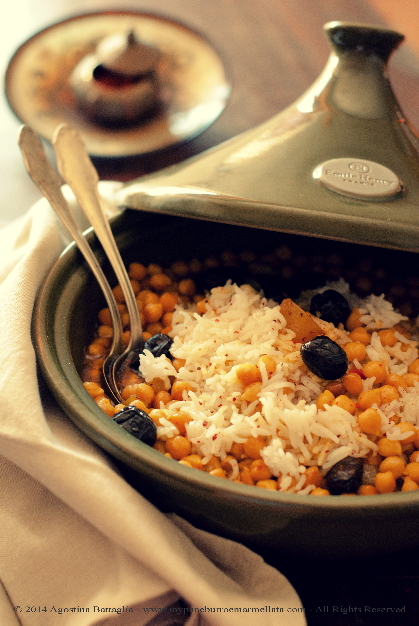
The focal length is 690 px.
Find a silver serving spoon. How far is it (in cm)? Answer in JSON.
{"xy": [70, 222], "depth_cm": 38.6}
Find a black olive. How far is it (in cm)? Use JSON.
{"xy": [324, 357], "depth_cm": 36.5}
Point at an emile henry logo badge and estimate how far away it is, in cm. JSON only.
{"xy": [358, 179], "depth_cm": 36.4}
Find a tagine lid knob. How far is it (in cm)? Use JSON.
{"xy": [362, 37], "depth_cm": 40.5}
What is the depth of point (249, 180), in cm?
37.0
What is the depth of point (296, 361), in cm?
37.5
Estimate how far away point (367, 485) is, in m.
0.342
